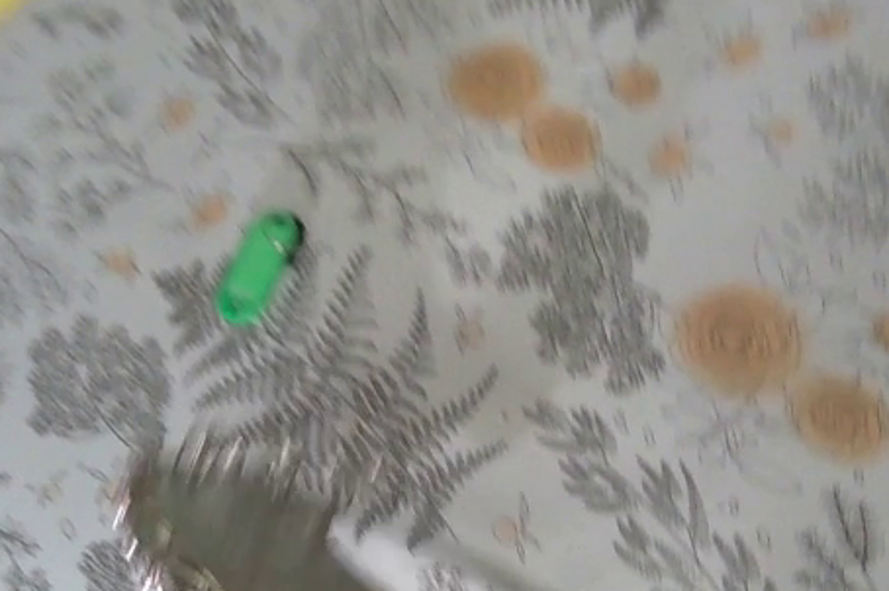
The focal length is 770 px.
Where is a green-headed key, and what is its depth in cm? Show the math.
Location: (257, 267)
Opposite edges: (229, 323), (287, 212)
Span in the image = √((287 - 229)² + (323 - 212)²) = 125 px
Physical span ≈ 5.0 cm
Distance = focal length · physical span / span in the image = 770 · 5.0 / 125 = 30.8 cm
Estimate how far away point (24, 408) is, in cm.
30.3
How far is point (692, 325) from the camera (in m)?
0.268
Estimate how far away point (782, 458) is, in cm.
24.8
